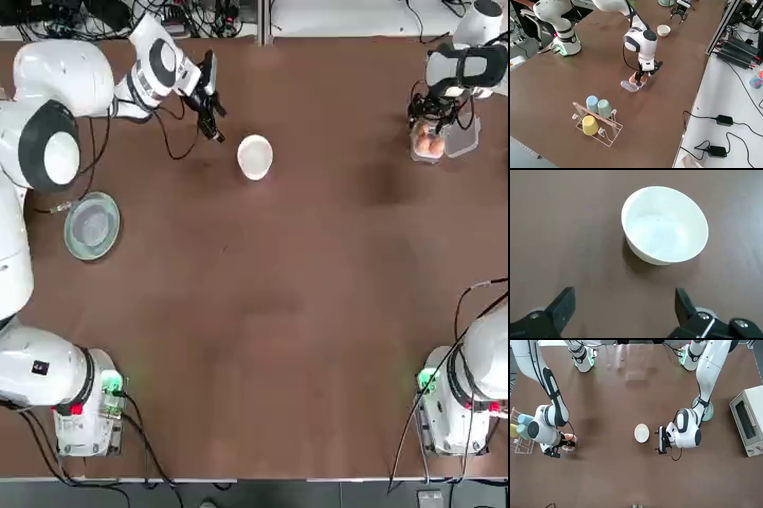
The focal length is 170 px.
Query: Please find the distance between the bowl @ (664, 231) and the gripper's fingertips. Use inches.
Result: 5.0
